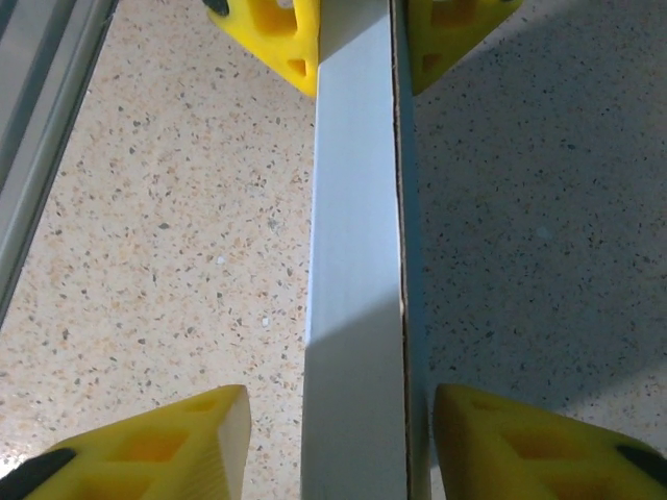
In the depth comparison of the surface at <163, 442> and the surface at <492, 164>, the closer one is the surface at <163, 442>.
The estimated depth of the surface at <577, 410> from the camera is 23 centimeters.
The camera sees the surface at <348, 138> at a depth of 10 centimeters.
